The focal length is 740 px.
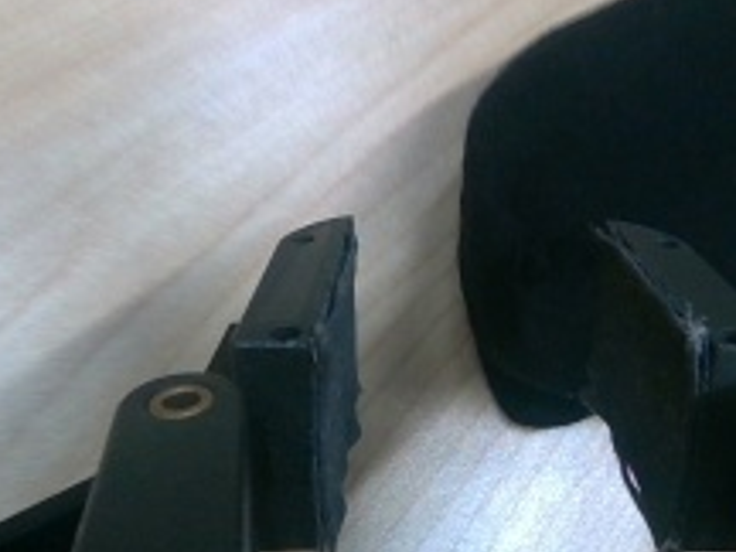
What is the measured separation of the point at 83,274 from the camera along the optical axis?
128 mm

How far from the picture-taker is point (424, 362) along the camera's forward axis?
0.454ft

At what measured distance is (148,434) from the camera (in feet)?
0.225

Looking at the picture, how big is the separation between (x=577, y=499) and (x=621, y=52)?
0.342ft

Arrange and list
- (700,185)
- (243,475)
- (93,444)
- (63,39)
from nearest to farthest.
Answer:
(243,475) → (93,444) → (63,39) → (700,185)

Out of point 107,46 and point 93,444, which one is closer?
point 93,444

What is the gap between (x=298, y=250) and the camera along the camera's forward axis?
0.314 ft

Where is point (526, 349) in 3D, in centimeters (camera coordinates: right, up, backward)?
(2.9, -1.3, -13.2)

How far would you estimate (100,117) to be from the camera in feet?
0.452

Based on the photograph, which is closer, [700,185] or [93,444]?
[93,444]

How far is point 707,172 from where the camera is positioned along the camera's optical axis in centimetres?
16.8

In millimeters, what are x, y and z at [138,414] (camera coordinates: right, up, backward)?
(-22, -13, -71)

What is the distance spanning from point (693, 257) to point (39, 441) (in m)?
0.099

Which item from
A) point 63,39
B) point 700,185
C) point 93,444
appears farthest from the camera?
point 700,185

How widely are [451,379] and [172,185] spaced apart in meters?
0.063

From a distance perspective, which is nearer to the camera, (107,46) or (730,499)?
(730,499)

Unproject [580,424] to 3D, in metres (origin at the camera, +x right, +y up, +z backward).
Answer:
(0.041, -0.028, -0.140)

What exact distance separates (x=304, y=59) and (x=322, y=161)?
0.024 metres

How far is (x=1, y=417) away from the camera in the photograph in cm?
11.7

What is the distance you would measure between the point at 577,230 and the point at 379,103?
0.049 meters

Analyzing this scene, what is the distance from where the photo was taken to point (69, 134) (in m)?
0.135

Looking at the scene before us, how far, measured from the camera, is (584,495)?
5.43 inches

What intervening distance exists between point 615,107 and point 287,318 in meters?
0.117
